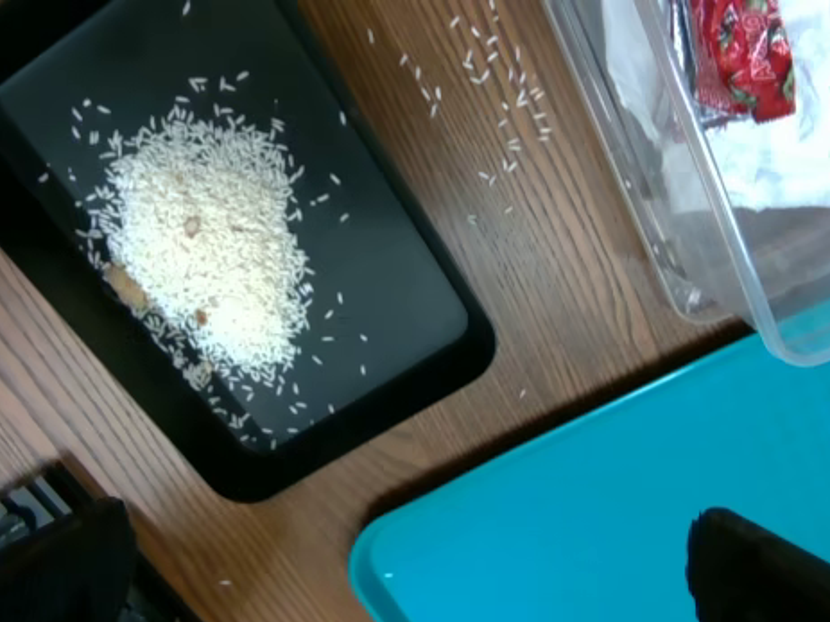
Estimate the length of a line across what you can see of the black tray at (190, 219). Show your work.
Actual size ≈ 18.5 cm
Opposite edges: (54, 304), (356, 118)
Apparent size = √((356 - 54)² + (304 - 118)²) = 355 px
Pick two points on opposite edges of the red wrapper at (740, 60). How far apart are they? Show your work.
Actual size ≈ 4.5 cm
Opposite edges: (697, 62), (792, 58)
Apparent size = √((792 - 697)² + (62 - 58)²) = 95 px
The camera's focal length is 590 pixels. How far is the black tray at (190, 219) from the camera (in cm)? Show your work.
Distance = focal length · actual size / apparent size = 590 · 18.5 / 355 = 30.7 cm
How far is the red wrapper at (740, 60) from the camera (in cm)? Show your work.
Distance = focal length · actual size / apparent size = 590 · 4.5 / 95 = 27.9 cm
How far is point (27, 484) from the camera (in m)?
0.352
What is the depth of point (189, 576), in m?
0.400
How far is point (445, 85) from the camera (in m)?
0.308
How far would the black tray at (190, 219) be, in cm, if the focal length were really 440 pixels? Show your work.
Distance = focal length · actual size / apparent size = 440 · 18.5 / 355 = 22.9 cm
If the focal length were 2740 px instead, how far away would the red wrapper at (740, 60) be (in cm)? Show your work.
Distance = focal length · actual size / apparent size = 2740 · 4.5 / 95 = 129.8 cm
